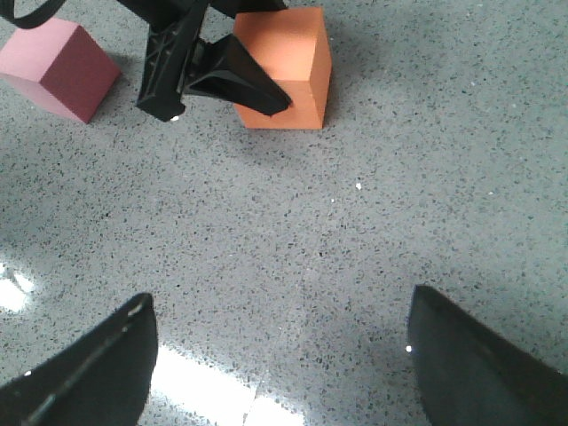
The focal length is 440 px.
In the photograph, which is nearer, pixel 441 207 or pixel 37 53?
pixel 441 207

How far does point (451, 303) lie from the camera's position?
10.3 cm

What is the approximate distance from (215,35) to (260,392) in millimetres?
297

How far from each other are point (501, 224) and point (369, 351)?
11.4cm

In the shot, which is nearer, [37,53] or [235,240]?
[235,240]

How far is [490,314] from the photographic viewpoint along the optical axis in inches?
10.15

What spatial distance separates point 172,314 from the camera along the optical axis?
0.30 meters

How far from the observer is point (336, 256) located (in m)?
0.29

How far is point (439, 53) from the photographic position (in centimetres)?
33.3

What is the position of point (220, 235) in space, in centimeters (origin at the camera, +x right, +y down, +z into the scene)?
(-4.4, 2.4, 31.6)

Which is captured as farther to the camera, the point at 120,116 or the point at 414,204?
the point at 120,116

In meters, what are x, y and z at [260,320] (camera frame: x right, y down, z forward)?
(-0.014, 0.077, 0.286)

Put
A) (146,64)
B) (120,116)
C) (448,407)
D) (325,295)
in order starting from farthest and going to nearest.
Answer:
(120,116), (325,295), (146,64), (448,407)

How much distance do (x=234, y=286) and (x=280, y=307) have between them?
35 mm

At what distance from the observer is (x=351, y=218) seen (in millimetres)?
299

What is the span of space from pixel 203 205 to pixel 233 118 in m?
0.08

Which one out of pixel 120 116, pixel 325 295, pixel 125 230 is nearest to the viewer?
pixel 325 295

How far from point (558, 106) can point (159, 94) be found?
0.26 m

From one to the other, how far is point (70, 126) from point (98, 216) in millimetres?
99

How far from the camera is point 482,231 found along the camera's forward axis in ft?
0.91

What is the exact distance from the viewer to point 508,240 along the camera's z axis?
0.890 ft

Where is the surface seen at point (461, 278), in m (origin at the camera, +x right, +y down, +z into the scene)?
(0.110, 0.046, 0.269)

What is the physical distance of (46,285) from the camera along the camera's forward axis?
0.33 m
